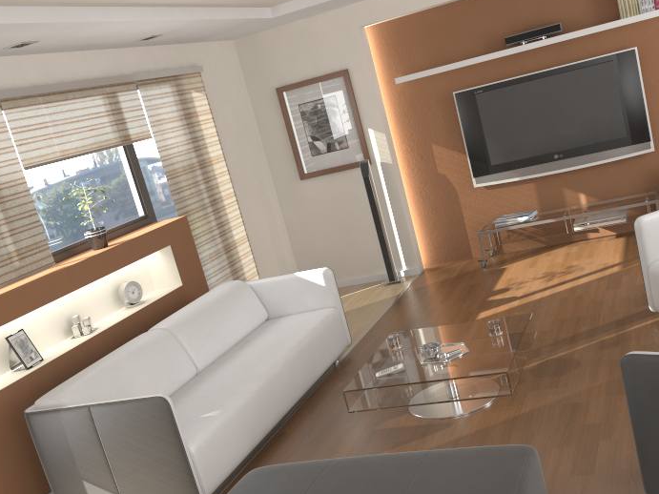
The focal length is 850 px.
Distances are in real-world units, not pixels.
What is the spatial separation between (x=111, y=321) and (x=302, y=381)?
55.6 inches

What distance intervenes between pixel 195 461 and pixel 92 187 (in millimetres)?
2324

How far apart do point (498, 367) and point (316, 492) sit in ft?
4.41

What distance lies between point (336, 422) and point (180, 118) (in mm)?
3175

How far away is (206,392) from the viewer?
4.82m

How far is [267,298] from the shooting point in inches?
244

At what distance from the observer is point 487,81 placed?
24.8ft

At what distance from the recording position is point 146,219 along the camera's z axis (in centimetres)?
667

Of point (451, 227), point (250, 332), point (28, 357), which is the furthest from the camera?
point (451, 227)

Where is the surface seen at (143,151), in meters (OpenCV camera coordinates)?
(-1.48, -0.76, 6.87)

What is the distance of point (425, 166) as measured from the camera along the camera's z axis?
7.97 metres

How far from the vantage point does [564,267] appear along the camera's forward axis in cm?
685

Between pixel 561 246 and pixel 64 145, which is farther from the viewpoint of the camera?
pixel 561 246

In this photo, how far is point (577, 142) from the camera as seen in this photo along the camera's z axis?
7.33m

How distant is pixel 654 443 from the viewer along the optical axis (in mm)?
3004

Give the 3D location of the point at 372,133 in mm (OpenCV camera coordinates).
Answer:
(396, -1033, 7809)

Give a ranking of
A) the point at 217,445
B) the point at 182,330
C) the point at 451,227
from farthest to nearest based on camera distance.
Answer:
the point at 451,227 > the point at 182,330 > the point at 217,445

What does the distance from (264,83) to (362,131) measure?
1054 mm

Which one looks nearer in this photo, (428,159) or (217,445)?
(217,445)

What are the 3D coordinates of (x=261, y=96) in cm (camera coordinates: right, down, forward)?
(-64, -141, 811)

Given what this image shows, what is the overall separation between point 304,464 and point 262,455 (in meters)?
1.17

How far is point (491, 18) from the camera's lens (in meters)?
7.42

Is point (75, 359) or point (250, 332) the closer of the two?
point (75, 359)
